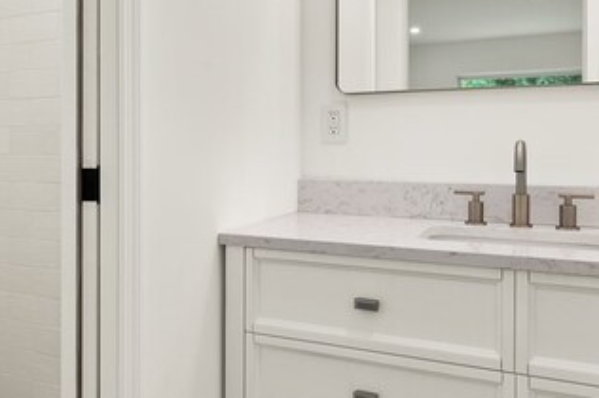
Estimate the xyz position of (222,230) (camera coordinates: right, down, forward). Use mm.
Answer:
(-188, 73, 1538)

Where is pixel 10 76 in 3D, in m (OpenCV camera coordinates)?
(-1.11, -0.47, 2.32)

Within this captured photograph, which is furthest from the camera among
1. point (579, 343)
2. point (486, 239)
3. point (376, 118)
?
point (376, 118)

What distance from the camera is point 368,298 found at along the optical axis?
141 cm

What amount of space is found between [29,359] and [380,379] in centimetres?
156

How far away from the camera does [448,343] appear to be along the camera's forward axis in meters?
1.37

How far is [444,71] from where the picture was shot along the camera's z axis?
1.95 m

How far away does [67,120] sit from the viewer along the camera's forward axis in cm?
113

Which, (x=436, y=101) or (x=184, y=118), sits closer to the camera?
(x=184, y=118)

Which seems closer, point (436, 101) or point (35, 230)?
point (436, 101)

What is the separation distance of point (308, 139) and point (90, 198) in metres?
1.05

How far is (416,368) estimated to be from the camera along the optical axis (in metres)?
1.39

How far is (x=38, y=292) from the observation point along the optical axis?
2355mm

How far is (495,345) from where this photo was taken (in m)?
1.34

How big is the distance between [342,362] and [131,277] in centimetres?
52

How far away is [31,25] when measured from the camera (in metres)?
2.28

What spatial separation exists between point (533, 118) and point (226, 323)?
103cm

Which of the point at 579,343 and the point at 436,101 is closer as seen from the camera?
the point at 579,343

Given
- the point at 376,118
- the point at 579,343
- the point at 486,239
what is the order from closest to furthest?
the point at 579,343 < the point at 486,239 < the point at 376,118

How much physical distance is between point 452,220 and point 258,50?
0.74m

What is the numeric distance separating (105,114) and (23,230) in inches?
56.6

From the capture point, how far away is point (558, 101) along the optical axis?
73.3 inches

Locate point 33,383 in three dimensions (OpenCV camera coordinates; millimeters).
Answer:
(-1019, 704, 2396)
